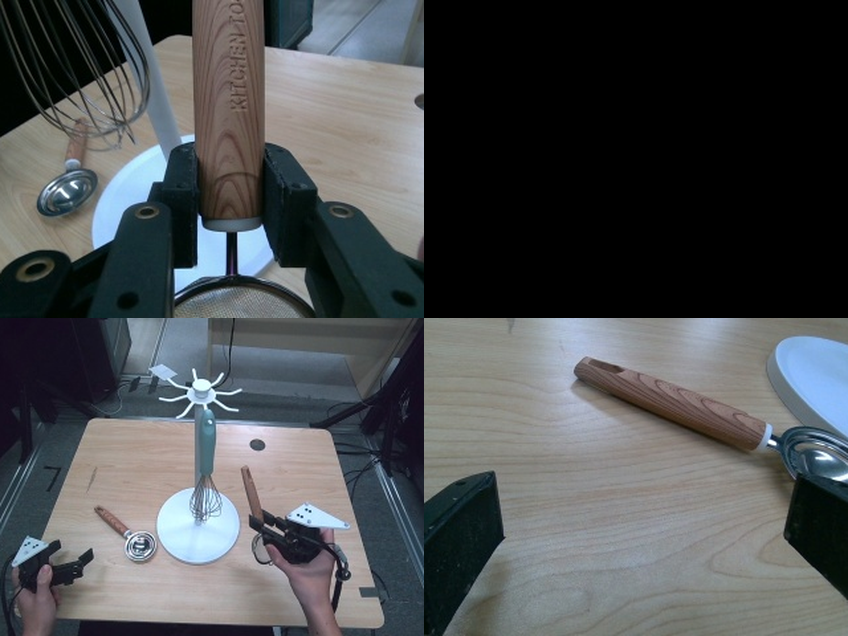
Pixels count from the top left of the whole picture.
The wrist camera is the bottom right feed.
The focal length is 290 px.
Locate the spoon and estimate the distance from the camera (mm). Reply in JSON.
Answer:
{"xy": [671, 400], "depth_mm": 168}

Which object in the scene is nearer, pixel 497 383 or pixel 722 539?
pixel 722 539

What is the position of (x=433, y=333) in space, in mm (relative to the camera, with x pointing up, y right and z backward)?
(91, -127, -170)

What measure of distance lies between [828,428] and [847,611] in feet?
0.419

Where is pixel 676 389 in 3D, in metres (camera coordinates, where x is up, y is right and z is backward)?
(0.051, 0.023, -0.170)

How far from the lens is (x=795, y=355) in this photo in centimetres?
27.5

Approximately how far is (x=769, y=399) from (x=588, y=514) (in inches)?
7.20

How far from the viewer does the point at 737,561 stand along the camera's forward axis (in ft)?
0.434

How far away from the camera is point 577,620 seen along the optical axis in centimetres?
9.8

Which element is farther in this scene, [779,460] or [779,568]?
[779,460]

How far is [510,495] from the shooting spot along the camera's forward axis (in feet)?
0.389

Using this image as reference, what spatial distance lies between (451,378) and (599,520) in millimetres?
116

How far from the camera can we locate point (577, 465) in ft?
0.456

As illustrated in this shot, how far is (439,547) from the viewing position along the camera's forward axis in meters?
0.055

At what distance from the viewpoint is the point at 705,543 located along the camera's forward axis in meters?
0.133

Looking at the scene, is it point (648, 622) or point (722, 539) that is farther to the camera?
point (722, 539)

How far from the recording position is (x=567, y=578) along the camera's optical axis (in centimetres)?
10.6

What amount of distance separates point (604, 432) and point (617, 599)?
8.8cm
